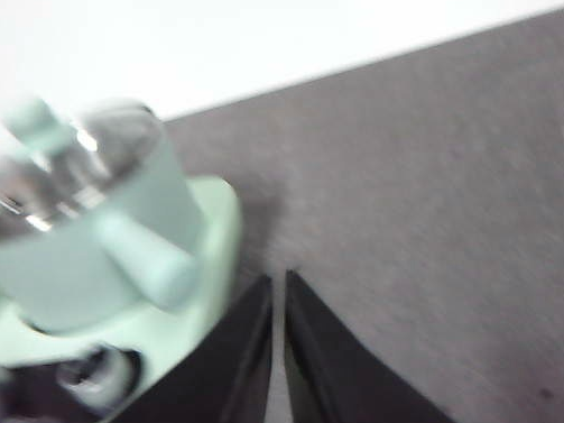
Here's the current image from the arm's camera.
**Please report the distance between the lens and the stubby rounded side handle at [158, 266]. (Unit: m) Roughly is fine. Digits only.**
0.26

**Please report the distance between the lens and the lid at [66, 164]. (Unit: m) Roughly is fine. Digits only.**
0.36

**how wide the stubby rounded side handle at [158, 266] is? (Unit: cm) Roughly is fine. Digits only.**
3

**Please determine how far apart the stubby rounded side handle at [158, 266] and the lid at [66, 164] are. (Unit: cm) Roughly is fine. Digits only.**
14

